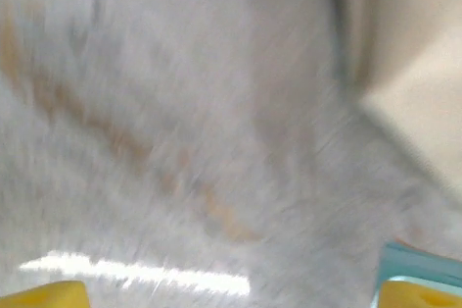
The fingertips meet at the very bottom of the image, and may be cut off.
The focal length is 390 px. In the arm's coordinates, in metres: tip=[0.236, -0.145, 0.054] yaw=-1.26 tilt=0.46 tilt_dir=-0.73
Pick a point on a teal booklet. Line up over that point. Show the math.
Teal booklet: at (457, 278)
Where the gripper would land: (182, 234)
Error right in the image ≈ 0.062 m
Error up in the image ≈ -0.001 m
Image right, in the arm's axes = (cos(yaw), sin(yaw)) = (cos(-1.26), sin(-1.26)) = (0.306, -0.952)
Image up, in the arm's axes = (-sin(yaw), cos(yaw)) = (0.952, 0.306)
Move = error right · image right + error up · image up = 0.062 · (0.306, -0.952) + (-0.001) · (0.952, 0.306) = (0.018, -0.059) m
Target = tip + move = (0.236, -0.145) + (0.018, -0.059) = (0.254, -0.204) m
Distance to move = √(0.018² + (-0.059)²) = 0.062 m
Already lined up (within 0.02 m)? 0.062 ≥ 0.02, so no
